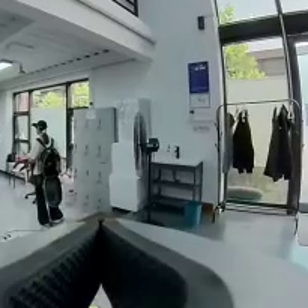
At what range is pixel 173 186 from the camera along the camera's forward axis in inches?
163.70

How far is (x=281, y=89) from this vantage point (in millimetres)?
3660

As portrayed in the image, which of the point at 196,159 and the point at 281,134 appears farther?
the point at 196,159

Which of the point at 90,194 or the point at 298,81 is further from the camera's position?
the point at 90,194

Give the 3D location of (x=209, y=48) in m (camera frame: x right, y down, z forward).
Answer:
(1.030, -1.778, 3.741)

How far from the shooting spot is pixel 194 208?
11.299 ft

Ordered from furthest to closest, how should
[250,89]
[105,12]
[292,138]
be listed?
[250,89] → [292,138] → [105,12]

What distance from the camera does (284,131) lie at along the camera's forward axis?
3115 millimetres

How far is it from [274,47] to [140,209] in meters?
3.651

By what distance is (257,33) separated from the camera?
143.28 inches

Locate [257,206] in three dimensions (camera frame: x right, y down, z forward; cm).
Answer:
(184.5, 95.2, 409.9)

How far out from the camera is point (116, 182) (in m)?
4.145

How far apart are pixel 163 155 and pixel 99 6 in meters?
2.768

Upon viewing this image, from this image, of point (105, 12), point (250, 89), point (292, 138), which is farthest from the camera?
point (250, 89)

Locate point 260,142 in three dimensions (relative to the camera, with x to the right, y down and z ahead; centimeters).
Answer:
(179.5, -16.2, 383.5)

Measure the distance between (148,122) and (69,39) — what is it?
2155mm

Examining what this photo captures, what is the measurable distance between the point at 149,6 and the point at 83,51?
67.30 inches

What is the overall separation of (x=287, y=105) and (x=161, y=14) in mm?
2837

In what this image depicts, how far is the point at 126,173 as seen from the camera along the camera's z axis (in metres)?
4.041

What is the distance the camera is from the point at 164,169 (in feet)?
13.587

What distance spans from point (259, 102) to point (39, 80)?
5.425 meters

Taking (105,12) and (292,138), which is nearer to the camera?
(105,12)

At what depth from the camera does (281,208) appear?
3.914 meters
